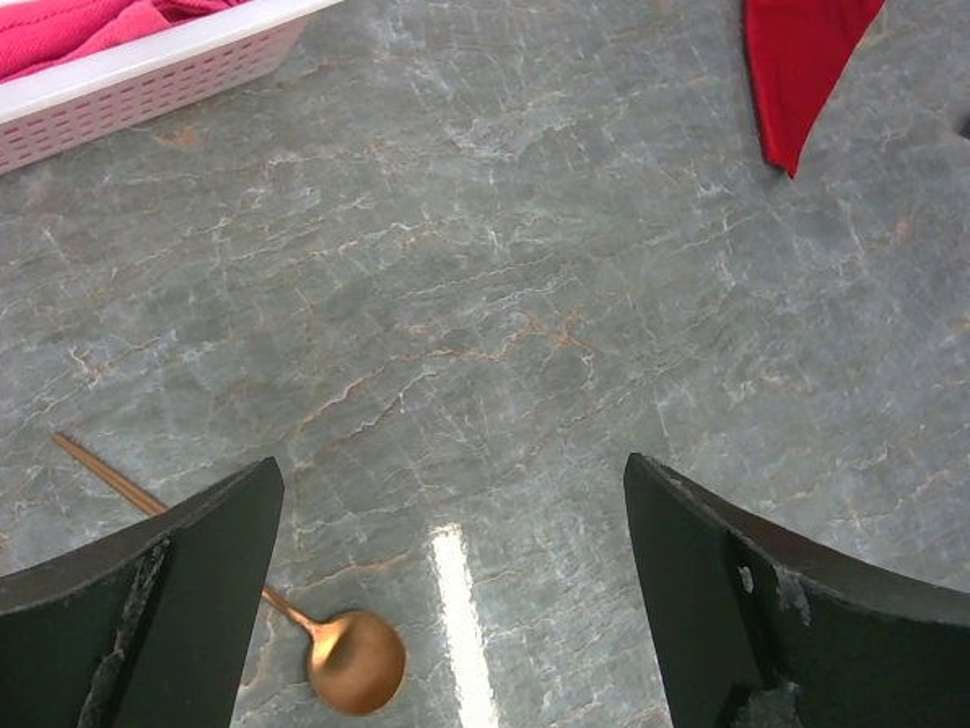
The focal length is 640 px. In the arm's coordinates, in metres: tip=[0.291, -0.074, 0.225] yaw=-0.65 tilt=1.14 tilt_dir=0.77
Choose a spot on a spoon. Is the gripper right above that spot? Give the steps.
Spoon: pixel (357, 660)
Going straight down, the gripper lands at: (335, 517)
Offset right in the picture ≈ 0.011 m
Offset up in the picture ≈ -0.072 m
Picture right, in the arm's axes = (cos(yaw), sin(yaw)) = (cos(-0.65), sin(-0.65)) = (0.796, -0.605)
Picture up, in the arm's axes = (-sin(yaw), cos(yaw)) = (0.605, 0.796)
Move = offset right × picture right + offset up × picture up = 0.011 × (0.796, -0.605) + (-0.072) × (0.605, 0.796) = (-0.035, -0.064) m
Target = tip + move = (0.291, -0.074) + (-0.035, -0.064) = (0.256, -0.138) m
Distance to move = √((-0.035)² + (-0.064)²) = 0.073 m
Lined up (within 0.02 m)? 0.073 ≥ 0.02, so no
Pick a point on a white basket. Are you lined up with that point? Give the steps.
White basket: pixel (17, 121)
Going straight down, the gripper lands at: (335, 517)
Offset right in the picture ≈ -0.141 m
Offset up in the picture ≈ 0.143 m
Picture right, in the arm's axes = (cos(yaw), sin(yaw)) = (cos(-0.65), sin(-0.65)) = (0.796, -0.605)
Picture up, in the arm's axes = (-sin(yaw), cos(yaw)) = (0.605, 0.796)
Move = offset right × picture right + offset up × picture up = -0.141 × (0.796, -0.605) + 0.143 × (0.605, 0.796) = (-0.026, 0.199) m
Target = tip + move = (0.291, -0.074) + (-0.026, 0.199) = (0.265, 0.125) m
Distance to move = √((-0.026)² + 0.199²) = 0.201 m
Lined up (within 0.02 m)? 0.201 ≥ 0.02, so no
